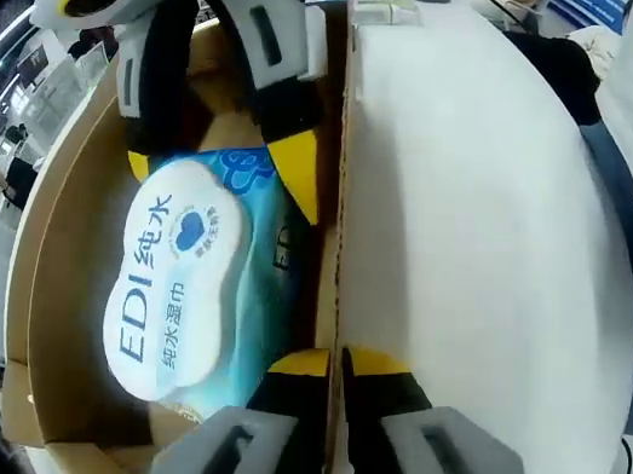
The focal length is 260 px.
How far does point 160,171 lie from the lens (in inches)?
4.34

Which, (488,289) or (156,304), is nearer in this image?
(156,304)

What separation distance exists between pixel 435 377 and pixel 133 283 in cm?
15.3

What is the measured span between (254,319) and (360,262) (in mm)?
75

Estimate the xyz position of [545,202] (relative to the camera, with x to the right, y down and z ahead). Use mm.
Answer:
(169, -25, 131)

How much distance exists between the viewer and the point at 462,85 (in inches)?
7.35

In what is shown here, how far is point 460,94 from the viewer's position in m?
0.182

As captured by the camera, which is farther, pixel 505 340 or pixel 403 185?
pixel 403 185

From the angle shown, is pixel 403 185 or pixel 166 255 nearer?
pixel 166 255

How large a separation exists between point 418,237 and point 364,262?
3.5cm

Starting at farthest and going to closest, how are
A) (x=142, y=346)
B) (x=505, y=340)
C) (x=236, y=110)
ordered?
(x=236, y=110) > (x=505, y=340) > (x=142, y=346)

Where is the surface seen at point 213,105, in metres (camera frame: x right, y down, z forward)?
(-0.097, -0.120, 0.200)

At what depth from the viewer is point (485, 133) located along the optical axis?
161 mm

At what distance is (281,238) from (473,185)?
5.21 inches

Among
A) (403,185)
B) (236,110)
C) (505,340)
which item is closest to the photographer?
(505,340)

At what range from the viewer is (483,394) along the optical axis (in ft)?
0.325

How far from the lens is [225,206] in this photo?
0.094m

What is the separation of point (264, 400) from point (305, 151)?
90 mm

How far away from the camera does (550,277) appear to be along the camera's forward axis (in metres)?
0.113

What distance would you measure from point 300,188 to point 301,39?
61mm

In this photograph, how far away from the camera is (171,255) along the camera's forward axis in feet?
0.292

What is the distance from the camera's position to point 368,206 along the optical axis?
154 mm

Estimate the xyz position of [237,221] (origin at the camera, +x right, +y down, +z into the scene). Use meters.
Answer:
(-0.029, -0.005, 0.090)
